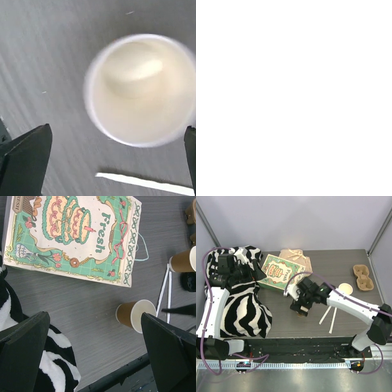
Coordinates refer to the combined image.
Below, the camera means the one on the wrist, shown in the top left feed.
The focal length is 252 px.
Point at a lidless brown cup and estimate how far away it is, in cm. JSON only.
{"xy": [142, 91], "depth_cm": 28.1}
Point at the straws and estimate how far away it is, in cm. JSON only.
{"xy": [145, 183], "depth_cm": 32.6}
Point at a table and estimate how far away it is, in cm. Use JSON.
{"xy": [14, 26], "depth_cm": 25.3}
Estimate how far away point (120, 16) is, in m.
0.258
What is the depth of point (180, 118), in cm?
20.2
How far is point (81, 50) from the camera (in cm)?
26.6
